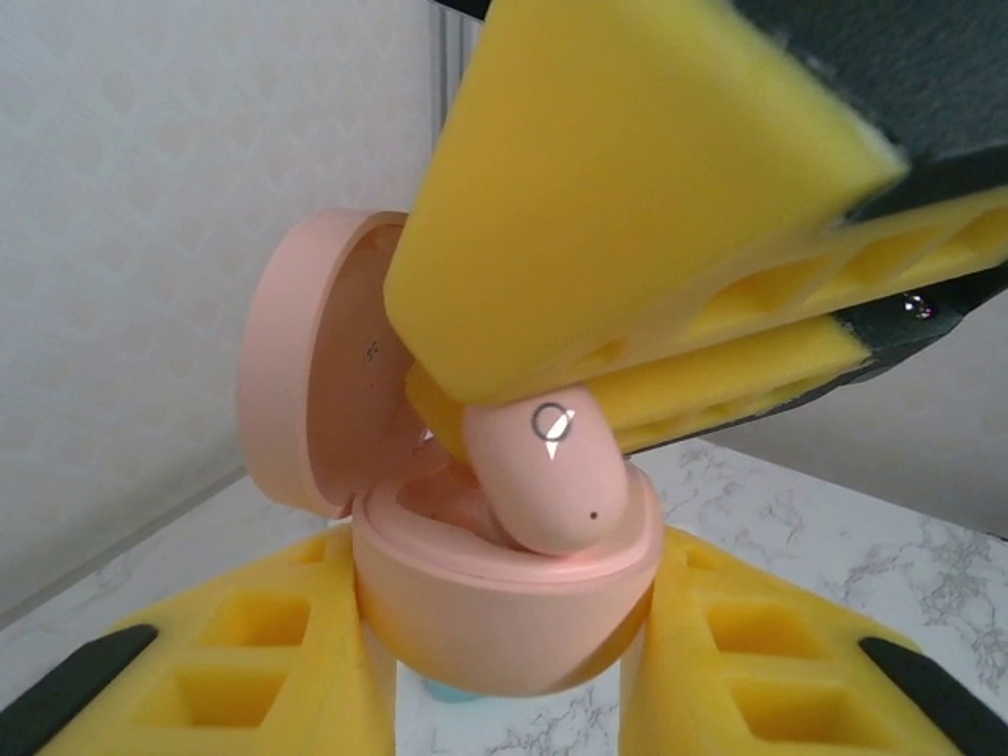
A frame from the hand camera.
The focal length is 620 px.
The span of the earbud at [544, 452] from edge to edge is 0.5 in.
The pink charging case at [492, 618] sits 2.4 in from the camera.
